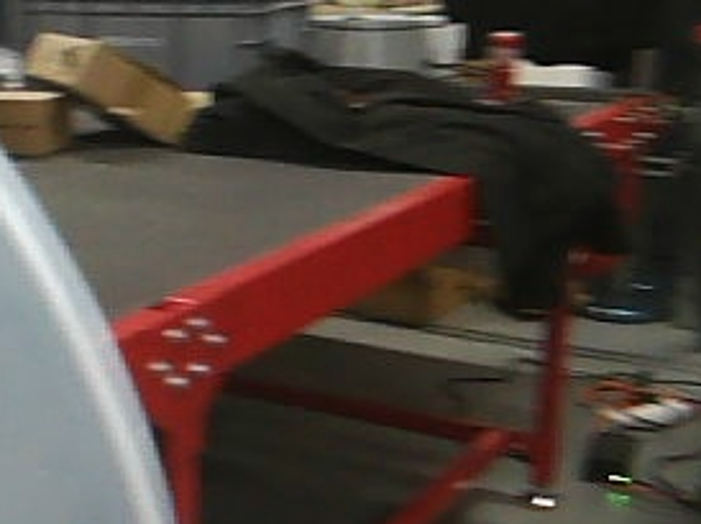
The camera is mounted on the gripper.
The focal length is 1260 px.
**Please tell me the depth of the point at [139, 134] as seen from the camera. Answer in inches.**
86.0in, roughly.

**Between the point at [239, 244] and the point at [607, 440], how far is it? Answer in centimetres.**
Around 151.7cm.

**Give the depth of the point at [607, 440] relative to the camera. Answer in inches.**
It's roughly 110.5in from the lens.

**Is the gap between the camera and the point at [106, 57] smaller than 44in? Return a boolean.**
False

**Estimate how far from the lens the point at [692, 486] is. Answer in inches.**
Estimated at 105.5in.

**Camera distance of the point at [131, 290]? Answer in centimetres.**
About 133.2cm.

